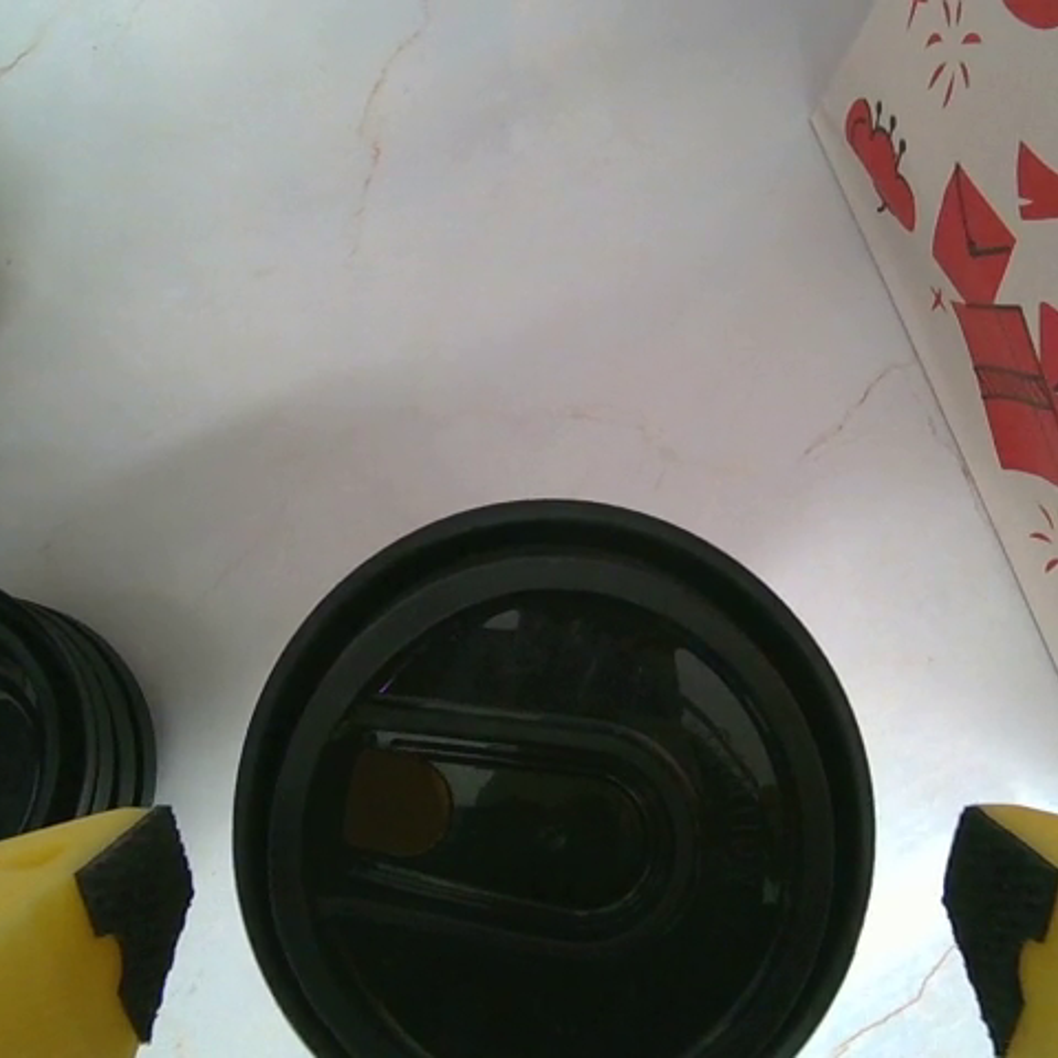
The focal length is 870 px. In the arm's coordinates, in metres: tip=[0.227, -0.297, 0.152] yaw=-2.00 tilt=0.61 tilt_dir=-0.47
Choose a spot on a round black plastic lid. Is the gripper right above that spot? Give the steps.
Round black plastic lid: at (554, 814)
Going straight down, the gripper lands at: (558, 820)
Error right in the image: about 0.000 m
Error up in the image: about 0.001 m
Image right, in the arm's axes = (cos(yaw), sin(yaw)) = (cos(-2.00), sin(-2.00)) = (-0.416, -0.909)
Image up, in the arm's axes = (-sin(yaw), cos(yaw)) = (0.909, -0.416)
Move = error right * image right + error up * image up = 0.000 * (-0.416, -0.909) + 0.001 * (0.909, -0.416) = (0.001, 0.000) m
Goal = tip + move = (0.227, -0.297) + (0.001, 0.000) = (0.228, -0.297) m
Distance to move = sqrt(0.001^2 + 0.000^2) = 0.001 m
Lined up (within 0.02 m)? 0.001 < 0.02, so yes
